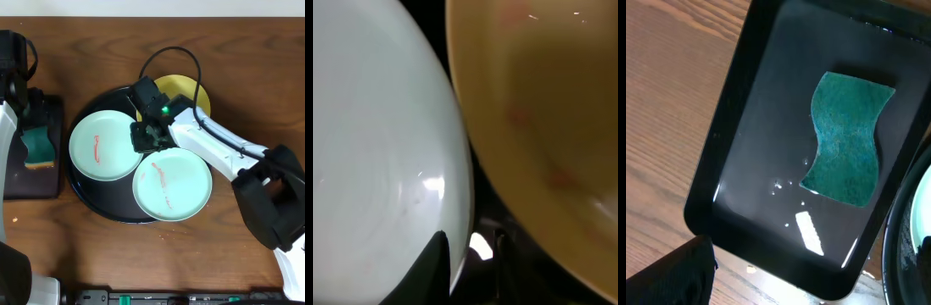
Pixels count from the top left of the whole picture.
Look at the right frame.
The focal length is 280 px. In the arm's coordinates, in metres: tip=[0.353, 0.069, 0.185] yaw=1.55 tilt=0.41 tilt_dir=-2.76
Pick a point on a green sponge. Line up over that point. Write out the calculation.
Green sponge: at (849, 139)
Going straight down, the gripper lands at: (844, 176)
Gap right in the picture: about 0.004 m
Gap up in the picture: about 0.035 m
Picture right, in the arm's axes = (cos(yaw), sin(yaw)) = (cos(1.55), sin(1.55)) = (0.021, 1.000)
Picture up, in the arm's axes = (-sin(yaw), cos(yaw)) = (-1.000, 0.021)
Move = gap right * picture right + gap up * picture up = 0.004 * (0.021, 1.000) + 0.035 * (-1.000, 0.021) = (-0.035, 0.005) m
Goal = tip + move = (0.353, 0.069) + (-0.035, 0.005) = (0.318, 0.074) m
Distance to move = sqrt((-0.035)^2 + 0.005^2) = 0.035 m
Lined up already (within 0.02 m)? 0.035 >= 0.02, so no
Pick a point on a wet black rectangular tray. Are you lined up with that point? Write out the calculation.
Wet black rectangular tray: at (755, 152)
Going straight down, the gripper lands at: (844, 176)
Gap right in the picture: about -0.099 m
Gap up in the picture: about 0.017 m
Picture right, in the arm's axes = (cos(yaw), sin(yaw)) = (cos(1.55), sin(1.55)) = (0.021, 1.000)
Picture up, in the arm's axes = (-sin(yaw), cos(yaw)) = (-1.000, 0.021)
Move = gap right * picture right + gap up * picture up = -0.099 * (0.021, 1.000) + 0.017 * (-1.000, 0.021) = (-0.019, -0.099) m
Goal = tip + move = (0.353, 0.069) + (-0.019, -0.099) = (0.334, -0.030) m
Distance to move = sqrt((-0.019)^2 + (-0.099)^2) = 0.101 m
Lined up (within 0.02 m)? 0.101 >= 0.02, so no
